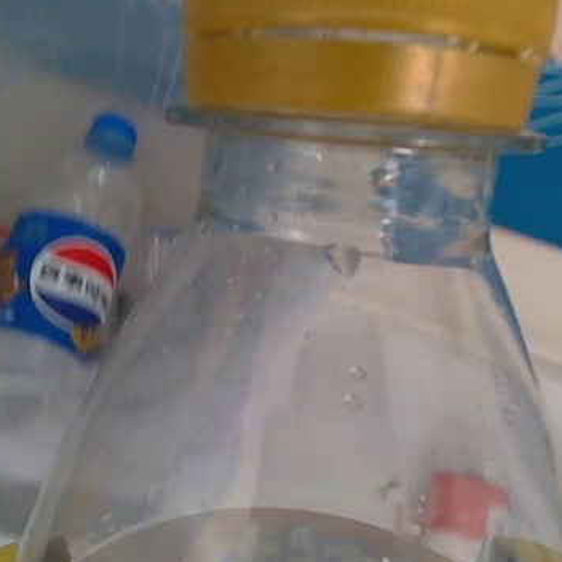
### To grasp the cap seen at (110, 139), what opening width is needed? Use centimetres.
2.9 centimetres.

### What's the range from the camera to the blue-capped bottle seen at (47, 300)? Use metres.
0.319 metres.

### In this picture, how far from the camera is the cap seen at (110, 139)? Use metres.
0.396 metres.

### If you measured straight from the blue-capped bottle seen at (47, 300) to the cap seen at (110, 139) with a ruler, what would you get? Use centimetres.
13.2 centimetres.

